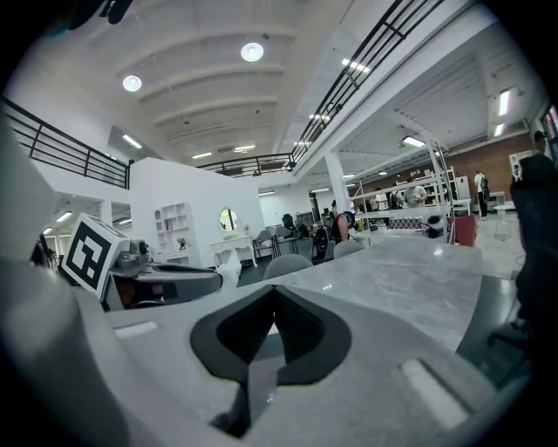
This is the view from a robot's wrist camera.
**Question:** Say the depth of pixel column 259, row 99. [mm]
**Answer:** Approx. 3868 mm

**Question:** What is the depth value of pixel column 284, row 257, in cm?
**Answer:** Approx. 81.4 cm

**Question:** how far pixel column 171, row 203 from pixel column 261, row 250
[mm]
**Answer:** Approx. 2688 mm

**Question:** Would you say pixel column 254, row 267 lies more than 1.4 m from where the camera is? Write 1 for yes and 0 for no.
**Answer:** 1

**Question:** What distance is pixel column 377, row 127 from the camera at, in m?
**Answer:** Approx. 2.077 m

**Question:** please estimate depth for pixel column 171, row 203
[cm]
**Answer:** Approx. 287.7 cm

